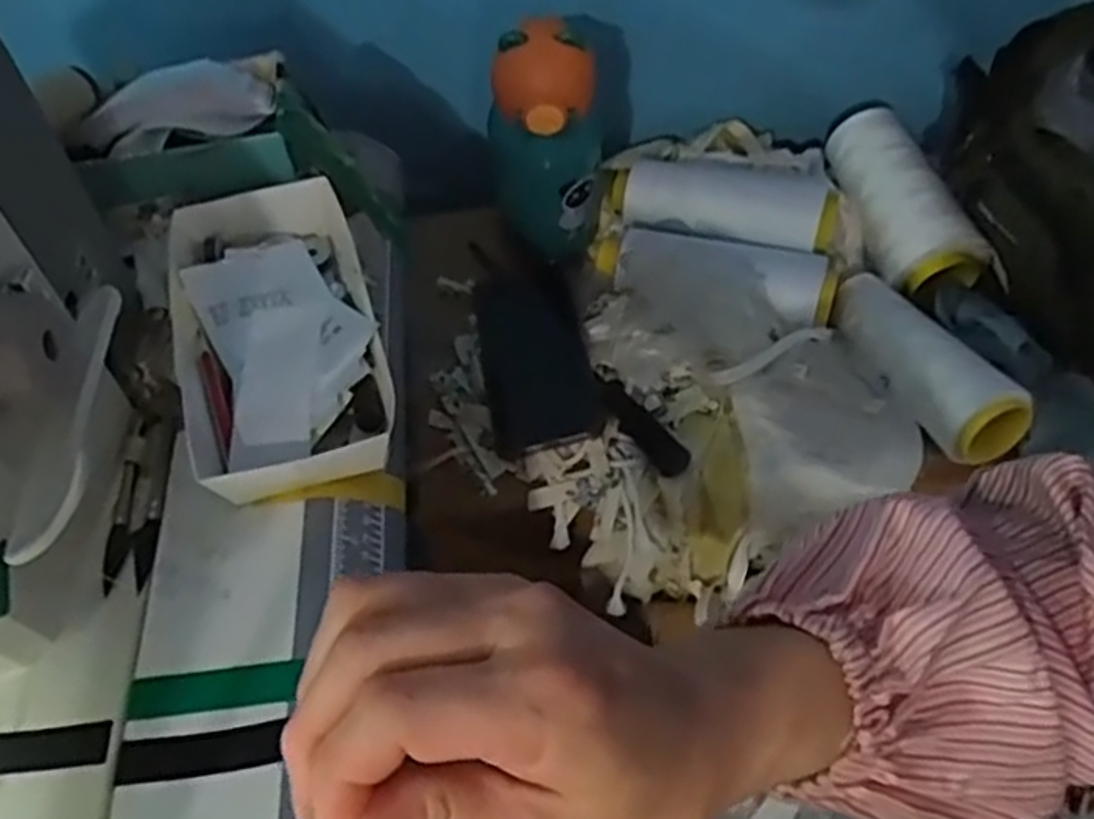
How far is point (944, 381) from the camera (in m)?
0.635
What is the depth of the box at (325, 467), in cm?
49.1
